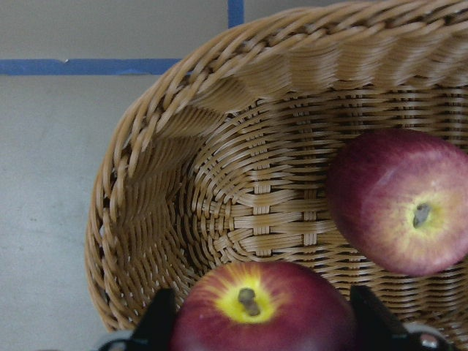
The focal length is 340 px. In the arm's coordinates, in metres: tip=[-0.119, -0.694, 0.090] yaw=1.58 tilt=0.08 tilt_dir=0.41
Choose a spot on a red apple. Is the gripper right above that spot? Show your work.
Red apple: pixel (259, 306)
Where the gripper would land: (249, 239)
Error right in the picture ≈ -0.003 m
Error up in the picture ≈ 0.012 m (as if seen from straight overhead; perspective puts the point's pixel below the landing spot)
Picture right, in the arm's axes = (cos(yaw), sin(yaw)) = (cos(1.58), sin(1.58)) = (-0.009, 1.000)
Picture up, in the arm's axes = (-sin(yaw), cos(yaw)) = (-1.000, -0.009)
Move = error right * picture right + error up * picture up = -0.003 * (-0.009, 1.000) + 0.012 * (-1.000, -0.009) = (-0.012, -0.003) m
Goal = tip + move = (-0.119, -0.694) + (-0.012, -0.003) = (-0.131, -0.697) m
Distance to move = sqrt((-0.012)^2 + (-0.003)^2) = 0.012 m
Lined up (within 0.02 m)? 0.012 < 0.02, so yes
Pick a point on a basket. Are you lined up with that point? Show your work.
Basket: pixel (210, 178)
Where the gripper would land: (249, 239)
Error right in the picture ≈ -0.026 m
Error up in the picture ≈ 0.043 m
Picture right, in the arm's axes = (cos(yaw), sin(yaw)) = (cos(1.58), sin(1.58)) = (-0.009, 1.000)
Picture up, in the arm's axes = (-sin(yaw), cos(yaw)) = (-1.000, -0.009)
Move = error right * picture right + error up * picture up = -0.026 * (-0.009, 1.000) + 0.043 * (-1.000, -0.009) = (-0.043, -0.026) m
Goal = tip + move = (-0.119, -0.694) + (-0.043, -0.026) = (-0.162, -0.720) m
Distance to move = sqrt((-0.043)^2 + (-0.026)^2) = 0.050 m
Lined up (within 0.02 m)? 0.050 >= 0.02, so no
